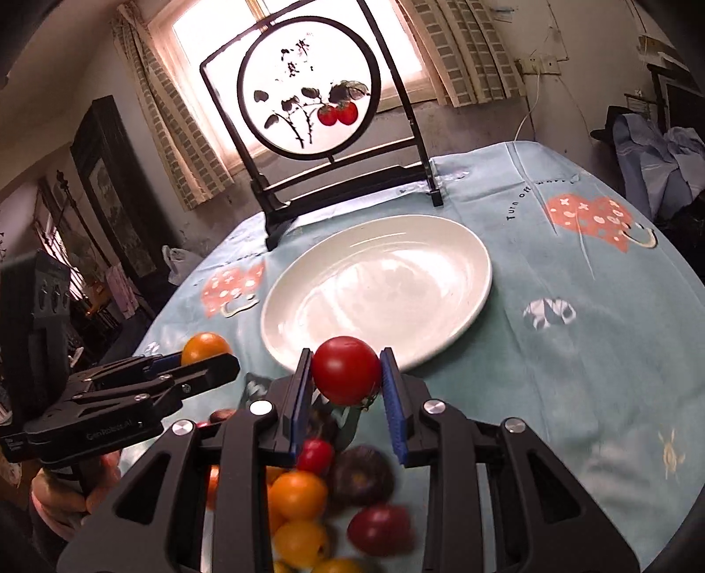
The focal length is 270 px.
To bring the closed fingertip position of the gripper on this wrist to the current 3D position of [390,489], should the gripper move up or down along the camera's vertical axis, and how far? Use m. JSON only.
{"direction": "down", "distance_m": 0.095}

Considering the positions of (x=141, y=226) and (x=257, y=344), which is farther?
(x=141, y=226)

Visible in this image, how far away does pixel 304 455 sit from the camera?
0.514 ft

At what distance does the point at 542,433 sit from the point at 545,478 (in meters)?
0.122

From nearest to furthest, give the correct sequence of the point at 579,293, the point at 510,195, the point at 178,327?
the point at 579,293 → the point at 510,195 → the point at 178,327

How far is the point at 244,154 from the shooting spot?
48.9 cm

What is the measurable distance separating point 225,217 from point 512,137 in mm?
1447

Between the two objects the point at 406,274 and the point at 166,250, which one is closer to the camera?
the point at 406,274

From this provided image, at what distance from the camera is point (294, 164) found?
43.74 inches

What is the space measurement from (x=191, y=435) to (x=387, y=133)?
1130 millimetres

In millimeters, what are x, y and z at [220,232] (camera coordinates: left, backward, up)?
(737, -1407, 319)

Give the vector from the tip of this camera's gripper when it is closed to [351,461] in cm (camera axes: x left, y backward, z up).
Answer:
(-0.1, -2.6, -8.0)

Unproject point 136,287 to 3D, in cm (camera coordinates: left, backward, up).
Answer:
(158.5, -156.8, 0.5)

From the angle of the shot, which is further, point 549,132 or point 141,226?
point 141,226

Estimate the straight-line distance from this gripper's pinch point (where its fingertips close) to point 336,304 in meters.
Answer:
0.188

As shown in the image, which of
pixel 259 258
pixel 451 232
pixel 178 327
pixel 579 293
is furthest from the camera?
pixel 259 258

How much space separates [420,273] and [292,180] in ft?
1.162

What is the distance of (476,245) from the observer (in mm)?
263

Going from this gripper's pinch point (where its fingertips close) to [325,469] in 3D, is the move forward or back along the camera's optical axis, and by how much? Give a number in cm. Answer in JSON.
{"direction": "forward", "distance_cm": 2.5}

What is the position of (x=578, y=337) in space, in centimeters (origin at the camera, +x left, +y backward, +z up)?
(-17.5, -15.0, -3.8)

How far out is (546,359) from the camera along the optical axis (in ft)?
0.527

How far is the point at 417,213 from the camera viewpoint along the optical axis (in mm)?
436

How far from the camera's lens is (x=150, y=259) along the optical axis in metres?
1.370

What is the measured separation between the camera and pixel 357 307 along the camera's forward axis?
299 millimetres

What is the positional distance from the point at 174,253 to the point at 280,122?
98.6cm

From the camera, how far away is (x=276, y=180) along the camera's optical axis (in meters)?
1.169

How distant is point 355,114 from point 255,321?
376 mm
